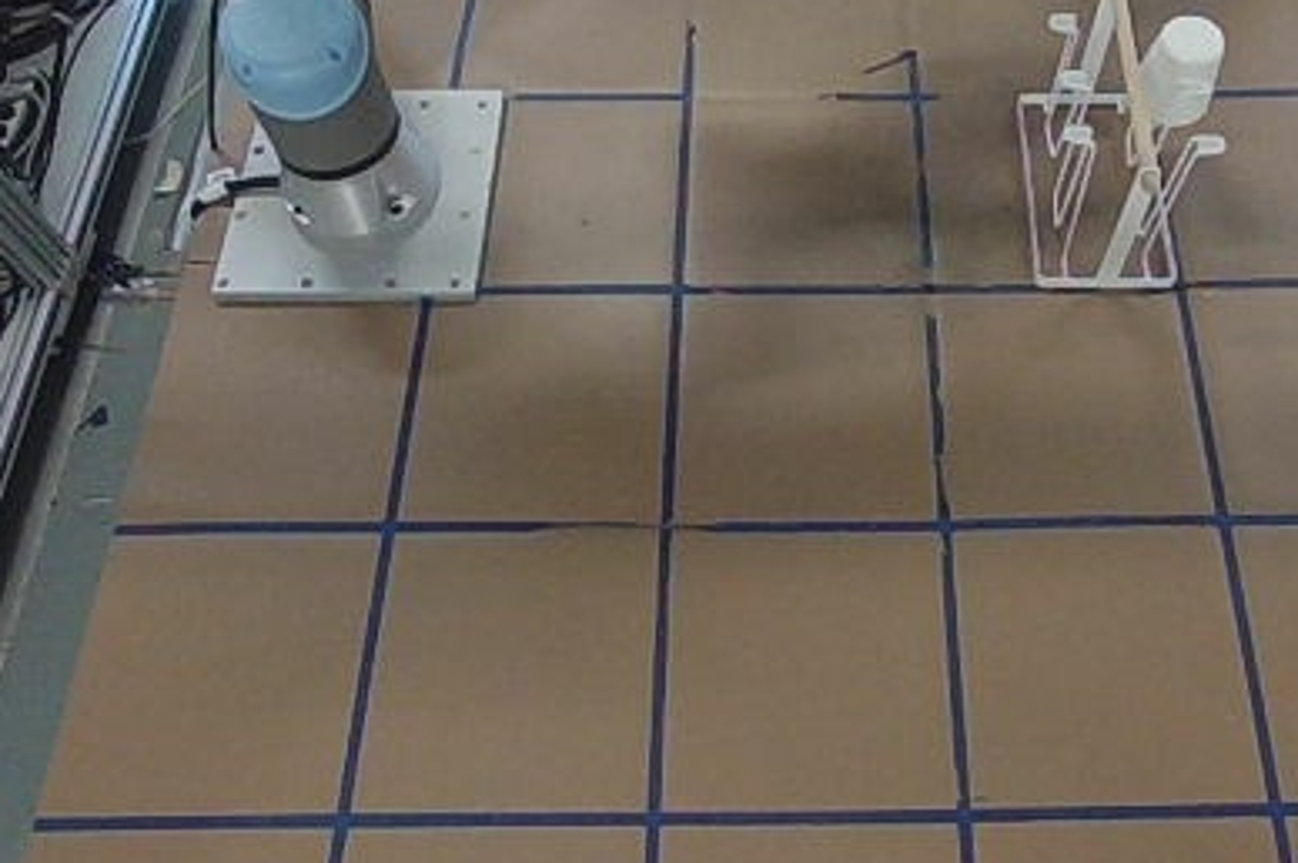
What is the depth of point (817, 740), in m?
0.976
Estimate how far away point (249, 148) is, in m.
1.254
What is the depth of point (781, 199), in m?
1.235
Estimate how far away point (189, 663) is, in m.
1.007
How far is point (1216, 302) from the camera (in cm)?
116.7
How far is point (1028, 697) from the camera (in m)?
0.988
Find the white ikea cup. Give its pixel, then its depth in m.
(1182, 68), 1.120 m
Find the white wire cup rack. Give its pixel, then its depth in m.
(1102, 182), 1.237 m
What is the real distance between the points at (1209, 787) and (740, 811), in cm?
36.1
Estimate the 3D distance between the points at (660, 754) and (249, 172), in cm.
71.7
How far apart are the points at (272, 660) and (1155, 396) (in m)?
0.792
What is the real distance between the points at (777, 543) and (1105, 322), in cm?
37.4
